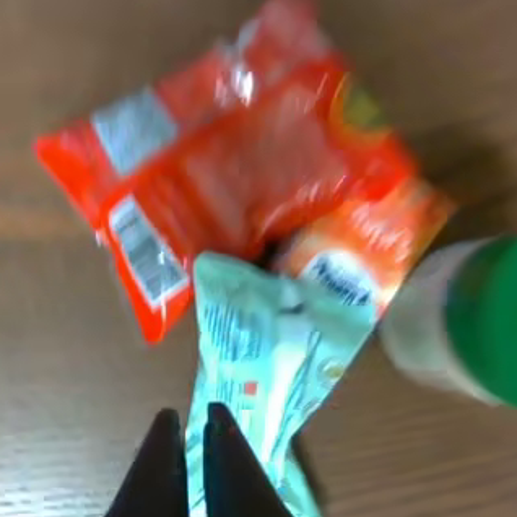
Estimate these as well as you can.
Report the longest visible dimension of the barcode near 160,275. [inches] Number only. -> 1.8
